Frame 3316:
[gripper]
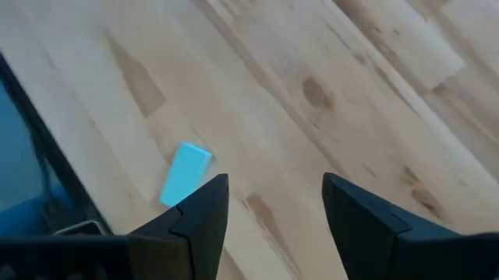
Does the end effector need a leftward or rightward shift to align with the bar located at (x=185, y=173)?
left
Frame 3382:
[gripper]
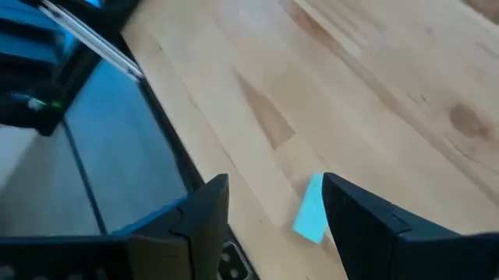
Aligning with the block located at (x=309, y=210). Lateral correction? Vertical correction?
right 4.3 centimeters and down 9.5 centimeters
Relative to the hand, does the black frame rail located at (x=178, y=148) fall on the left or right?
left
